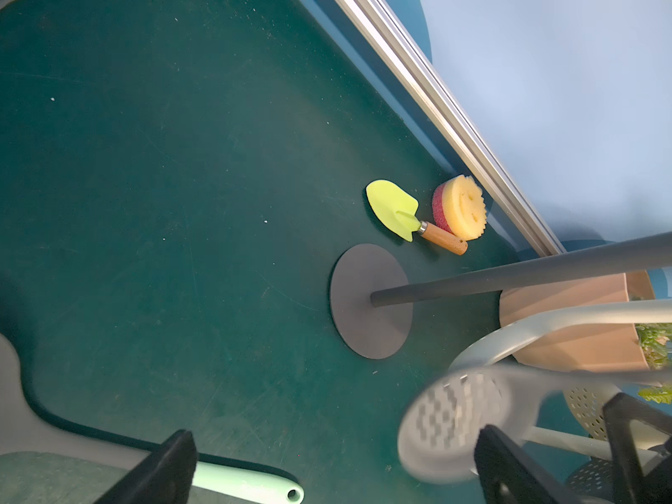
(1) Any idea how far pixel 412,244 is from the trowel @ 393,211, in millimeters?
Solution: Roughly 58 mm.
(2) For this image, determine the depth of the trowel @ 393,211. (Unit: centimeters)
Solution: I'd say 40.6 cm.
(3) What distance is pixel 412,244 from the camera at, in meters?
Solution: That's 0.425 m.
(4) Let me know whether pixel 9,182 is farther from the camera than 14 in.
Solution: No.
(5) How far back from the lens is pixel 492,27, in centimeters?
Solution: I'd estimate 35.7 cm.
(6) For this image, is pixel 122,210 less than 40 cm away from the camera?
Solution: Yes.
